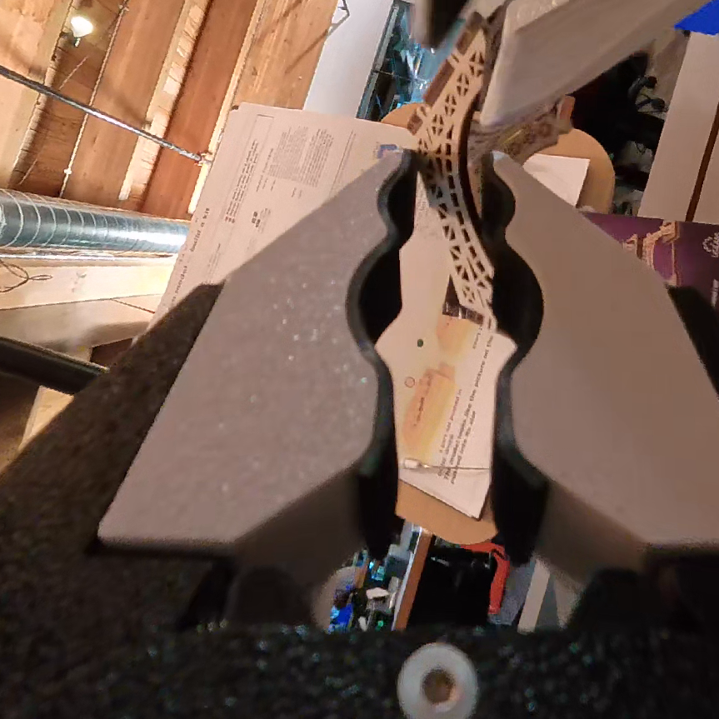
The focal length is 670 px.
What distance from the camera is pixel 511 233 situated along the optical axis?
0.103m

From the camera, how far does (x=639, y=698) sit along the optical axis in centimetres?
5.3

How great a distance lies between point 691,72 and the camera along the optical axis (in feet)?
2.026

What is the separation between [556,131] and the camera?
0.143m
